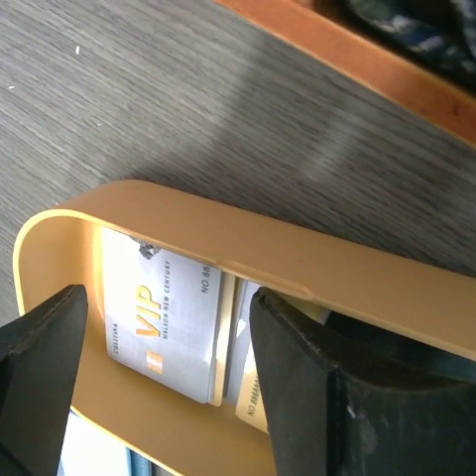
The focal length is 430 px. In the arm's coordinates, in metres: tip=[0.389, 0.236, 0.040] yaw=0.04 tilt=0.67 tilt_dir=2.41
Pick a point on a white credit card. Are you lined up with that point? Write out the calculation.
White credit card: at (163, 290)
Where the gripper would land if lowered straight down: (183, 279)
Error right in the picture ~ -0.009 m
Error up in the picture ~ -0.007 m
Picture right, in the arm's axes = (cos(yaw), sin(yaw)) = (cos(0.04), sin(0.04)) = (0.999, 0.040)
Picture up, in the arm's axes = (-sin(yaw), cos(yaw)) = (-0.040, 0.999)
Move = error right * picture right + error up * picture up = -0.009 * (0.999, 0.040) + (-0.007) * (-0.040, 0.999) = (-0.009, -0.007) m
Target = tip + move = (0.389, 0.236) + (-0.009, -0.007) = (0.380, 0.229) m
Length of the move = sqrt((-0.009)**2 + (-0.007)**2) = 0.011 m
Lined up (within 0.02 m)? 0.011 < 0.02, so yes
